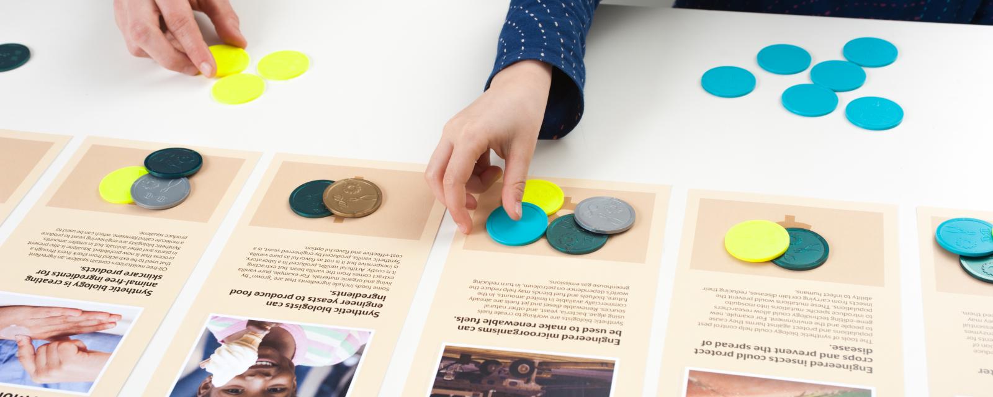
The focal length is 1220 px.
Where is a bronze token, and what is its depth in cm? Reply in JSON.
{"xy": [352, 198], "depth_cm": 78.3}
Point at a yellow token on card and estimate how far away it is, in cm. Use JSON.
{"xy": [757, 240], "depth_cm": 72.6}
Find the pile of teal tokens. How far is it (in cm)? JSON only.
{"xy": [819, 80], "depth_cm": 85.2}
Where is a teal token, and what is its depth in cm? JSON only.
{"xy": [517, 227], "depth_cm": 75.5}
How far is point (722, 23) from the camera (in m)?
0.929
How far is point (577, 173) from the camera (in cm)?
79.9
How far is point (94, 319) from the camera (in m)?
0.714
